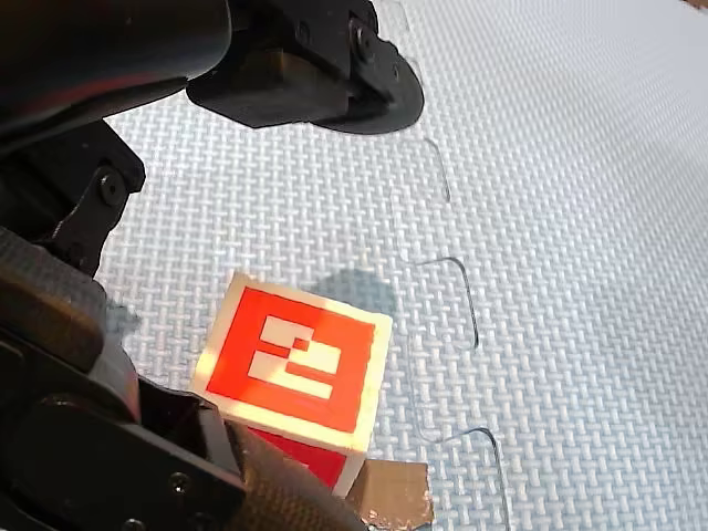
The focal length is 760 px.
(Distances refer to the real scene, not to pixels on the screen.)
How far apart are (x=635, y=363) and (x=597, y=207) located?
0.07 m

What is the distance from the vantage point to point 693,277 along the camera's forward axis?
0.23m

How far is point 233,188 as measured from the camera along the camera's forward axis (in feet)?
0.70

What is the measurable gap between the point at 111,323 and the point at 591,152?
19.4cm

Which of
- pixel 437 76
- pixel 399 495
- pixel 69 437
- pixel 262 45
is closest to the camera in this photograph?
pixel 69 437

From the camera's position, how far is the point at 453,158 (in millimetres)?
243

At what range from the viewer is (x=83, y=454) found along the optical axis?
76 mm

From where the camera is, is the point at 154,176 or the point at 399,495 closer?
the point at 399,495

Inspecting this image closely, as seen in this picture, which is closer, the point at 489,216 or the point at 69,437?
the point at 69,437

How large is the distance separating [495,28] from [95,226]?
0.864 ft

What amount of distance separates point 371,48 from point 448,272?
0.278ft

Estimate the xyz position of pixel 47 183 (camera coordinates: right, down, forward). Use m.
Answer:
(-0.042, -0.020, 0.117)

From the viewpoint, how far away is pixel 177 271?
0.619ft

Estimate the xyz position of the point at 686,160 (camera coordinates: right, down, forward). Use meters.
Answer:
(0.170, -0.063, 0.282)

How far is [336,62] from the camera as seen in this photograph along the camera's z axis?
0.12 metres

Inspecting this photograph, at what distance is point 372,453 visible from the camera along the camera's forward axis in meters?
0.16

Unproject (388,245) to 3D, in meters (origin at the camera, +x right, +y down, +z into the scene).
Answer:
(0.024, -0.016, 0.209)

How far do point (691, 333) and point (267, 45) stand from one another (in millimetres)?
170

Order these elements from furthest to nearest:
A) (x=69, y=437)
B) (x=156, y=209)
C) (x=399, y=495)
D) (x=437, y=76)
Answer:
(x=437, y=76) > (x=156, y=209) > (x=399, y=495) > (x=69, y=437)

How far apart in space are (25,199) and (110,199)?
20mm

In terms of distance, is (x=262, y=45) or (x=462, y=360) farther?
(x=462, y=360)

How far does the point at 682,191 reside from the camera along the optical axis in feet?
0.87

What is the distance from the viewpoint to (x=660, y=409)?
18.6 centimetres
